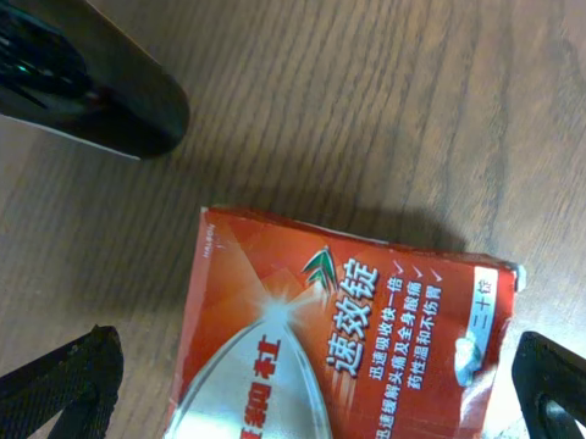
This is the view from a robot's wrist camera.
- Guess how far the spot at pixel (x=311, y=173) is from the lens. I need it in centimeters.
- ~13.9 cm
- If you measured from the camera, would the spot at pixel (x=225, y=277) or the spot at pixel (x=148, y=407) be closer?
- the spot at pixel (x=225, y=277)
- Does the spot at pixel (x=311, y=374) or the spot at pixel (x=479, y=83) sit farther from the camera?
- the spot at pixel (x=479, y=83)
